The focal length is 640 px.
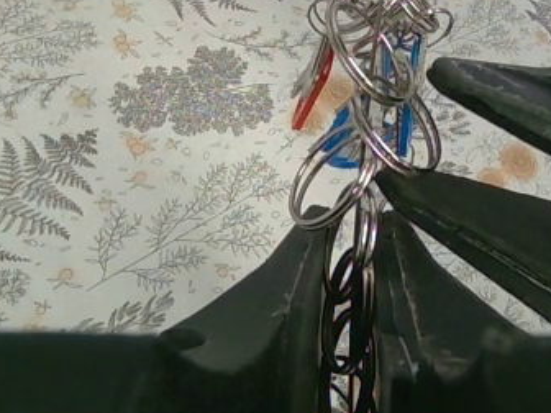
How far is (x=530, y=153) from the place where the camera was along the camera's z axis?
1.909ft

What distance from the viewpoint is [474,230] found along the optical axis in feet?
0.40

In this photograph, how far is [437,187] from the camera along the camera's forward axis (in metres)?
0.13

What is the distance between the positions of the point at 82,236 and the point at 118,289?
0.05 metres

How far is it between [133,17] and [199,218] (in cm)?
19.2

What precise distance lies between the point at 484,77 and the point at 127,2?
504 millimetres

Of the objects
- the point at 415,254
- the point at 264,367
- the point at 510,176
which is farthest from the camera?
the point at 510,176

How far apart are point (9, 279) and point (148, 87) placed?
17.9cm

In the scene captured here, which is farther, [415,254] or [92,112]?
[92,112]

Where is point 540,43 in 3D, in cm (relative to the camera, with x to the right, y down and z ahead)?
(28.2, -17.3, 63.7)

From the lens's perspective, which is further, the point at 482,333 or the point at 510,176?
the point at 510,176

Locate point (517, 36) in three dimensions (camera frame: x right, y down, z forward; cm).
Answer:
(25.5, -17.9, 63.5)

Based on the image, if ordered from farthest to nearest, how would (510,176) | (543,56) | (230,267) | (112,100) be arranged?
(543,56) > (510,176) > (112,100) > (230,267)

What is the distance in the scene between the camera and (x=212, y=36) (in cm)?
56.5

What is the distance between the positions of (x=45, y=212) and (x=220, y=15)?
0.23 m

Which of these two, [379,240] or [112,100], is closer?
[379,240]

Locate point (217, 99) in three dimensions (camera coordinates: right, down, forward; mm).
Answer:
(-48, -91, 543)

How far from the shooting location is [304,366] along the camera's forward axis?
9.0cm

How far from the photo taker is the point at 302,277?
0.10 m

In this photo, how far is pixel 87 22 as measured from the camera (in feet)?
1.80

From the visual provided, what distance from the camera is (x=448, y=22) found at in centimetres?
61.9

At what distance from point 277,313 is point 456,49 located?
0.58 m

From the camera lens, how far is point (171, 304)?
47.5 centimetres
